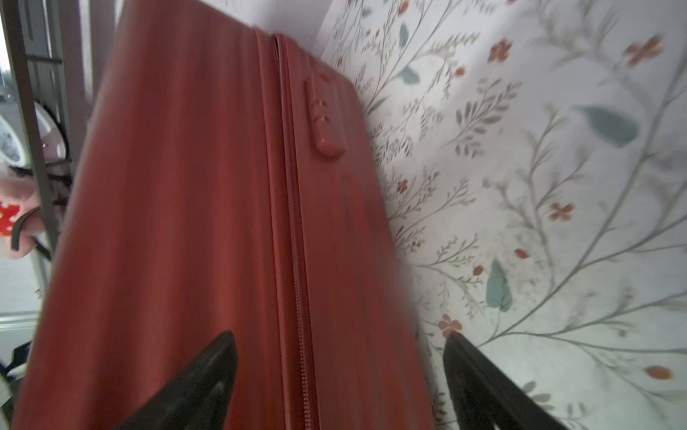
the red lock at (x=325, y=115) side relative to gripper (left/right) ... left
